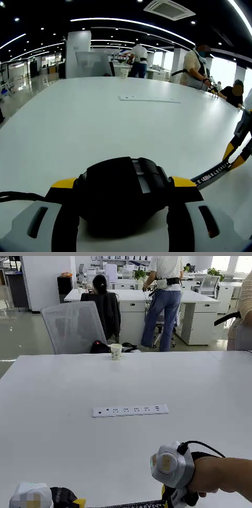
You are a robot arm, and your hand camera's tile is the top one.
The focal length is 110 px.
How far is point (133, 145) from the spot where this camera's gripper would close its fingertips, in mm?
117

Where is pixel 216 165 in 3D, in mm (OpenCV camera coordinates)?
(208, 90, 177)

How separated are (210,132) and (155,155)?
9.67 inches

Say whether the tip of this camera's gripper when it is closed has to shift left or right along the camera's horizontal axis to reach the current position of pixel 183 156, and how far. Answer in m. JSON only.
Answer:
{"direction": "right", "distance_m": 0.119}

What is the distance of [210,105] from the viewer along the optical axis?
21.61 inches

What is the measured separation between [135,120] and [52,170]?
0.248 m

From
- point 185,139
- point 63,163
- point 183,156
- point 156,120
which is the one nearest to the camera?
point 63,163

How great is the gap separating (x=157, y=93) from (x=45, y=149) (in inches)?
22.74

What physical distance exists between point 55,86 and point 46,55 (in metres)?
6.700

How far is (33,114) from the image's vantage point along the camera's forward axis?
0.320 metres

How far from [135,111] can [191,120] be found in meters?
0.205

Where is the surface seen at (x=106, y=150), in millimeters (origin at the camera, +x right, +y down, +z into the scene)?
(-38, 49, 215)

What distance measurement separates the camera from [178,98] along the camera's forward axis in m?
0.544

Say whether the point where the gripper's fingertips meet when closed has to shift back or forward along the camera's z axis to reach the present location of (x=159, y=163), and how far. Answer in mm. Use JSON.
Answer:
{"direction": "forward", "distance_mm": 77}

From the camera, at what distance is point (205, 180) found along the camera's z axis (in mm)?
151

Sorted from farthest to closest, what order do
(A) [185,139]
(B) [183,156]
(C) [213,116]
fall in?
(C) [213,116], (A) [185,139], (B) [183,156]

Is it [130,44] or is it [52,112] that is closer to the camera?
[52,112]

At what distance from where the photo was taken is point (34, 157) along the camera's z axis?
170mm

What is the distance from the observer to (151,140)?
0.247 metres

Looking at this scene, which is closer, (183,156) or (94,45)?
(183,156)

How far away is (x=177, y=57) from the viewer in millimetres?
4474

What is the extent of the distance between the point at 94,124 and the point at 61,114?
0.146 metres

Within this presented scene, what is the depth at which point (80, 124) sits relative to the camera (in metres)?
0.283

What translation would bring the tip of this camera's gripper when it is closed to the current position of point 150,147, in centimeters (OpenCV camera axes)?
(5.0, -1.3, 11.2)

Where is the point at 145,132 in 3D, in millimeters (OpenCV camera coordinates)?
(48, 15, 274)

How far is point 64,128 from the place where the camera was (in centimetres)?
26.3

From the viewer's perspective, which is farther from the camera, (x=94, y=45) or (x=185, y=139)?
(x=94, y=45)
